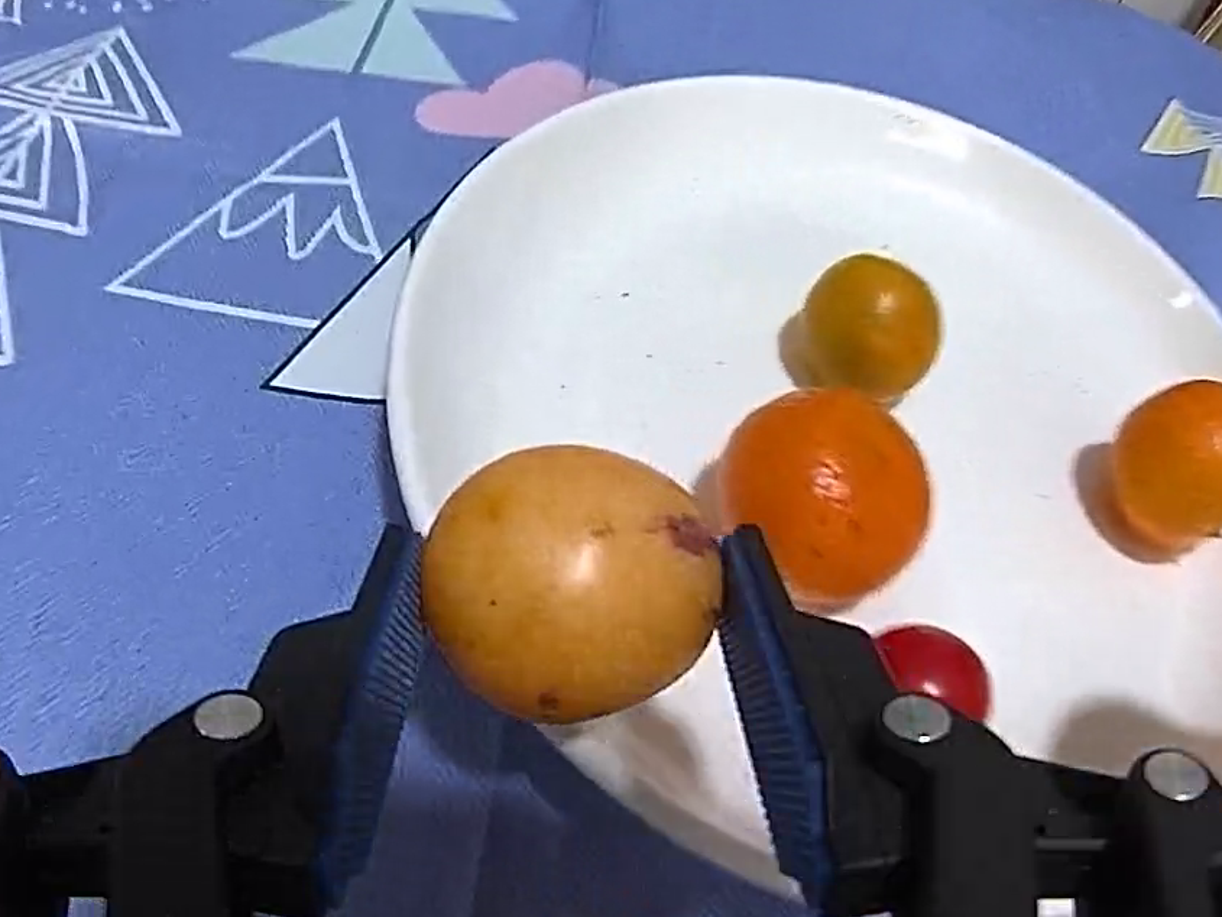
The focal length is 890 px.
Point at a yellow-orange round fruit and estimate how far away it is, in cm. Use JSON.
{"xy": [570, 580], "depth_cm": 10.3}
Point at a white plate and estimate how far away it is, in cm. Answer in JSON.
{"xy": [671, 204], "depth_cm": 26.4}
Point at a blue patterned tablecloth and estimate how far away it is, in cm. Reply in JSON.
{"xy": [78, 479], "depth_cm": 18.9}
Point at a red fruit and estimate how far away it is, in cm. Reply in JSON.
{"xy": [934, 667], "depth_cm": 14.7}
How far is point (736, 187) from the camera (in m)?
0.274
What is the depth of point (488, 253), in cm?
22.0
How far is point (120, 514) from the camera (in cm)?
18.5
